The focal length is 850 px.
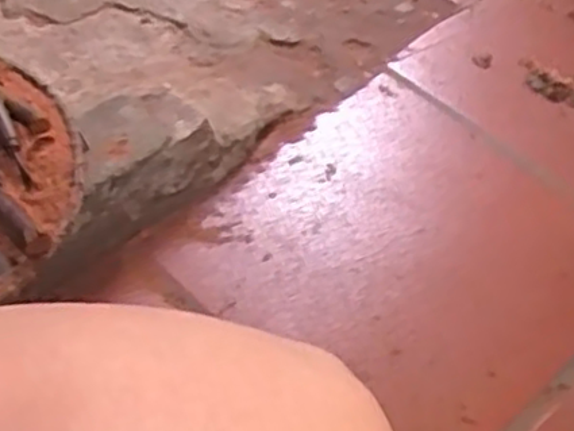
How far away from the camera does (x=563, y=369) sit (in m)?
0.920

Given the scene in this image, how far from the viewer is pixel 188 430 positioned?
0.235 metres

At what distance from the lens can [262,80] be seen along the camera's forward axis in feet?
3.862

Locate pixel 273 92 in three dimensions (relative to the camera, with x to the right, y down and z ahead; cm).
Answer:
(-1.8, -16.5, 114.2)

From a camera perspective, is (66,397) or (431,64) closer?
(66,397)

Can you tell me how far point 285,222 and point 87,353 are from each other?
77.3cm

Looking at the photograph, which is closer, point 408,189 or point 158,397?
point 158,397

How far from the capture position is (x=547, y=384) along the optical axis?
35.49 inches

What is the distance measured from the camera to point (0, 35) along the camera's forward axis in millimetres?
1113

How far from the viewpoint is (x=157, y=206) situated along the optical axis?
37.01 inches

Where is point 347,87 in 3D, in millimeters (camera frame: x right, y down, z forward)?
(87, -184, 1228)

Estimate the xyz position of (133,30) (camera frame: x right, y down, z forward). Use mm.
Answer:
(-217, -260, 1190)

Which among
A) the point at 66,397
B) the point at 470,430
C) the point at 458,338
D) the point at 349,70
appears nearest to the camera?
the point at 66,397

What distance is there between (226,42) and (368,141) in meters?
0.258

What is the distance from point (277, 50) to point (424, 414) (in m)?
0.610

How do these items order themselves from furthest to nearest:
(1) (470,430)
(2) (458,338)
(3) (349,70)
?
1. (3) (349,70)
2. (2) (458,338)
3. (1) (470,430)

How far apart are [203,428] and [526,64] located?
1213mm

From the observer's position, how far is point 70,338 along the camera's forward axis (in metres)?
0.238

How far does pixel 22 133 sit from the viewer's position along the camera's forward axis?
2.824 ft

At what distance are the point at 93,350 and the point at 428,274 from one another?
2.587ft

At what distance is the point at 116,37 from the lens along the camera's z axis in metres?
1.167

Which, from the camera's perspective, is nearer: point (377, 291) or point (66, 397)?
point (66, 397)

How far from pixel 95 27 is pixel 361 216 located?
463 mm
